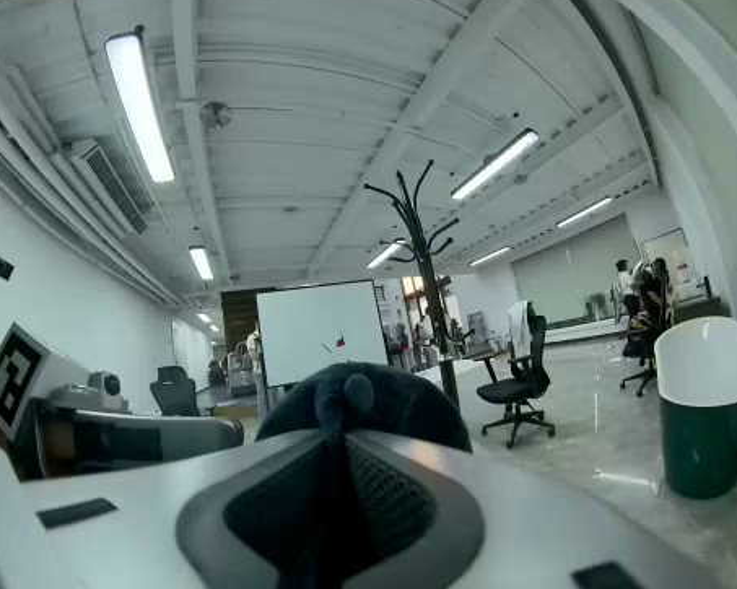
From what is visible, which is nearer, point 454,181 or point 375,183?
point 375,183

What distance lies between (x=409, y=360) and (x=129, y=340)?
4962mm

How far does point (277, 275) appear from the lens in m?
4.628

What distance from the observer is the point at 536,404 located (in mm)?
2455

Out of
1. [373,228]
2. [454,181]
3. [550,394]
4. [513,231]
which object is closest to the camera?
[550,394]

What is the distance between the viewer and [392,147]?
2.197 meters

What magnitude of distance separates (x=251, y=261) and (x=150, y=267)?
5.813ft

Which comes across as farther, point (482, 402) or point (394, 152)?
point (482, 402)

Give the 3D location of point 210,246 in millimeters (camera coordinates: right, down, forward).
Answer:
(-2400, -773, 3299)

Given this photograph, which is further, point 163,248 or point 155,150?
point 163,248

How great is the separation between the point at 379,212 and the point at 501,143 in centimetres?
187.0

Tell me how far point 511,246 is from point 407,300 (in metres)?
2.600

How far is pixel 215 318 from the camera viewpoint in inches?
173.62

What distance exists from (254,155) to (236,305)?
3.250 meters

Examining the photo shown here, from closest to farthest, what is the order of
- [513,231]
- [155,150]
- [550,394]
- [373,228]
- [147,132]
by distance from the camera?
[147,132]
[155,150]
[550,394]
[373,228]
[513,231]

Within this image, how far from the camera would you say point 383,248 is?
4880 millimetres

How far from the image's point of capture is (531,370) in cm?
192.3

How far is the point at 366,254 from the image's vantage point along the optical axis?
4962 mm

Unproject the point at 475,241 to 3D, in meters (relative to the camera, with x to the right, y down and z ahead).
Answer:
(2.453, -1.207, 5.462)

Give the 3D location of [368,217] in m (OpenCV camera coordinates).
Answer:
(0.013, -1.183, 3.712)

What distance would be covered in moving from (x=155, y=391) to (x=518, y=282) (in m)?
6.908

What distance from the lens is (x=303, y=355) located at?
2.190 metres

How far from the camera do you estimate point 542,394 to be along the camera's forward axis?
6.100 ft
